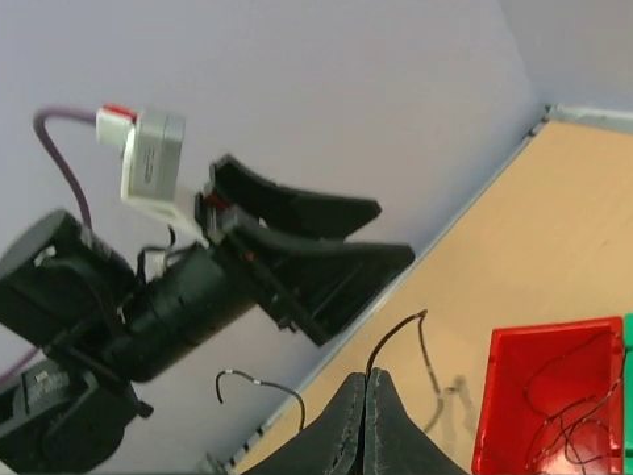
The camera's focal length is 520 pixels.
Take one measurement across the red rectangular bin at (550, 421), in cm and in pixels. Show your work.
True span ≈ 11.7 cm
Edge pixels: (483, 397), (623, 397)
Apparent span = 623 - 483 = 140 px
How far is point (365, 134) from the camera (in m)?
0.665
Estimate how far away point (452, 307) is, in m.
0.658
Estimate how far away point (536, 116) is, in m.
0.799
